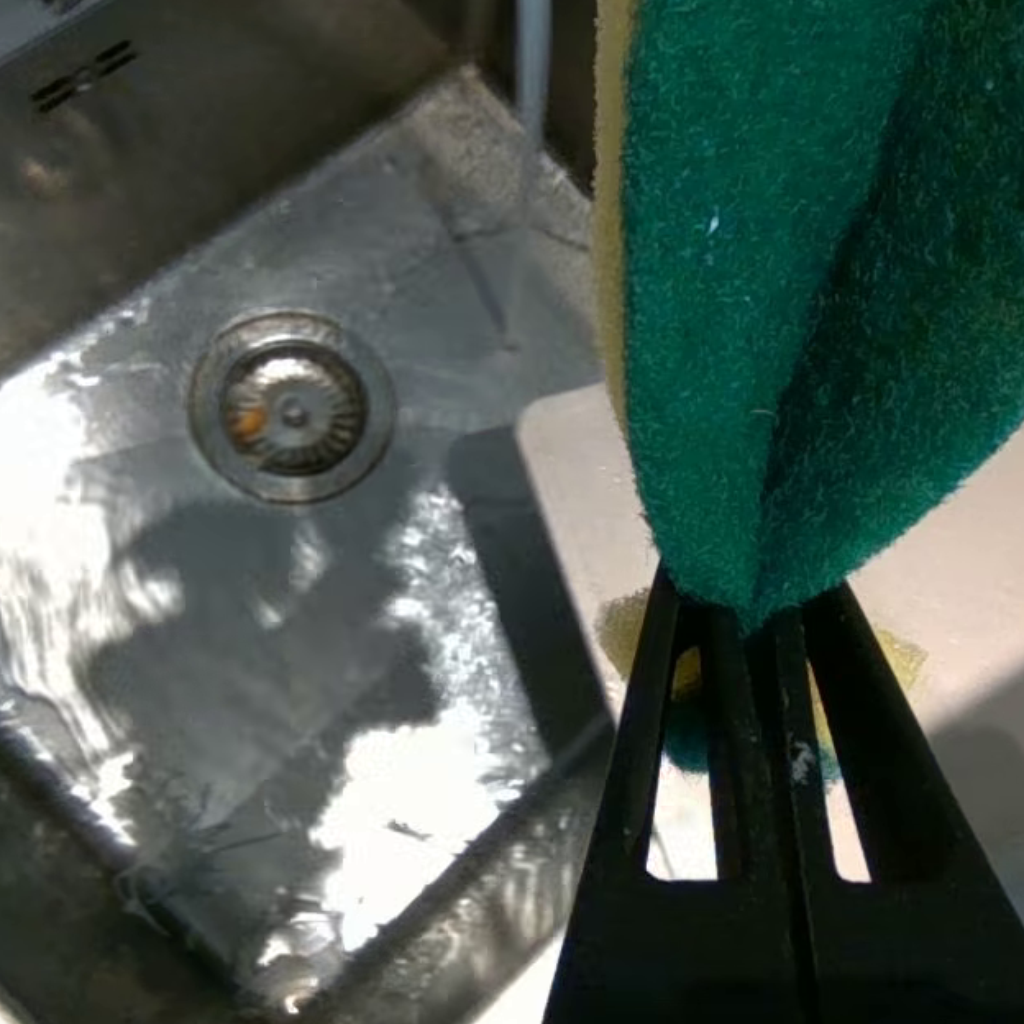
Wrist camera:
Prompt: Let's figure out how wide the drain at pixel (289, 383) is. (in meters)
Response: Approx. 0.114 m.

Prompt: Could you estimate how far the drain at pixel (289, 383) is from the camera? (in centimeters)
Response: Approx. 62.2 cm.

